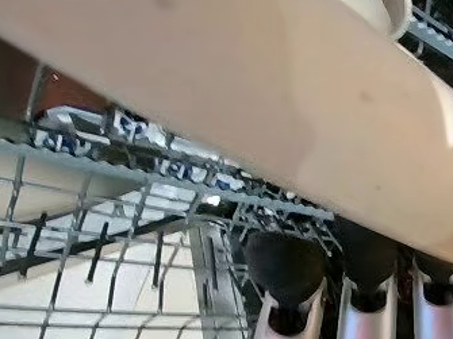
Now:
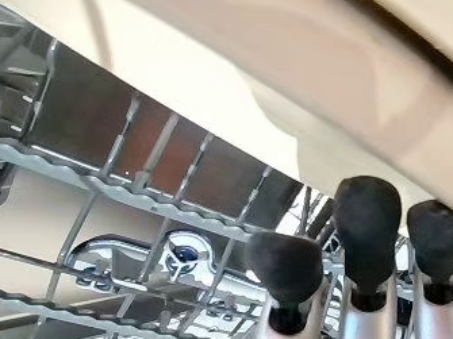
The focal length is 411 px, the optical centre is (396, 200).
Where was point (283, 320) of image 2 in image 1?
on the gripper
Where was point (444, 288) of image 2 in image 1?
on the gripper
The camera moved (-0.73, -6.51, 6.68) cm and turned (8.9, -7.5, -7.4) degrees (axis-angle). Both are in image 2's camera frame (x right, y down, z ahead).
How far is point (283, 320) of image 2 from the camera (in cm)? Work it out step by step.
Match in image 1: it moves with the camera, so can't triangulate
Depth ~ 9.9 cm
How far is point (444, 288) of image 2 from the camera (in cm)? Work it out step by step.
Match in image 1: it moves with the camera, so can't triangulate
Depth ~ 10.7 cm
